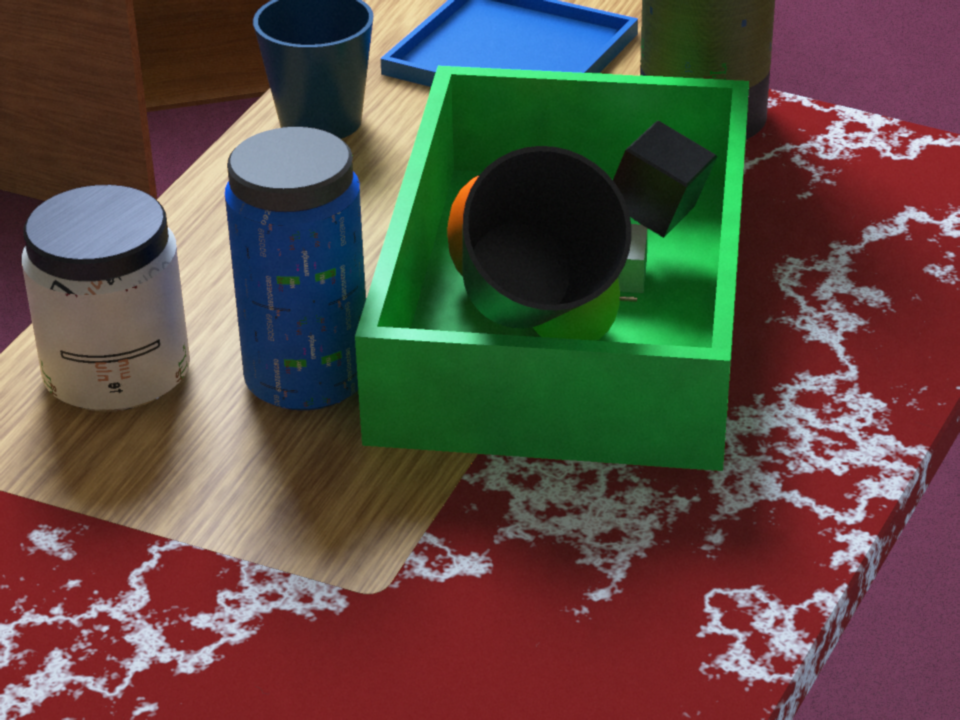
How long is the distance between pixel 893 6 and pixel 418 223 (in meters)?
1.960

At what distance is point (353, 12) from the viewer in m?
1.465

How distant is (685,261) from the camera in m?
1.335

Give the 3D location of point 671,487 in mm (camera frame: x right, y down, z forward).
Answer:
(104, 69, 1166)

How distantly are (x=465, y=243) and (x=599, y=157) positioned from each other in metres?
0.298

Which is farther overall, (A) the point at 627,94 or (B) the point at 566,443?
(A) the point at 627,94

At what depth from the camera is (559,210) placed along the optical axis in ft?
3.942

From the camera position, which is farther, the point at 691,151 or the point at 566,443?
the point at 691,151

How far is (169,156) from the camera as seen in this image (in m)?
2.794

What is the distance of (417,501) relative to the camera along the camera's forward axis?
1160mm

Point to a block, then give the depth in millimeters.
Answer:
(662, 177), 1278 millimeters

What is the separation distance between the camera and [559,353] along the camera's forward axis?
114.3cm

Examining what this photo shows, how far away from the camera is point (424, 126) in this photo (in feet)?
4.367

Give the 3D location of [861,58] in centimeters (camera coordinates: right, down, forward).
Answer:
(52.6, -41.6, 297.1)

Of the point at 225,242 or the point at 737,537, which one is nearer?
the point at 737,537

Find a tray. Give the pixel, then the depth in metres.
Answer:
(510, 38), 1.572 metres

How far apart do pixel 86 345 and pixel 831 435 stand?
41.6 centimetres

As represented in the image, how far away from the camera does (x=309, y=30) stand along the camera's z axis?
4.858ft

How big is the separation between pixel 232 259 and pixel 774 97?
0.483 metres
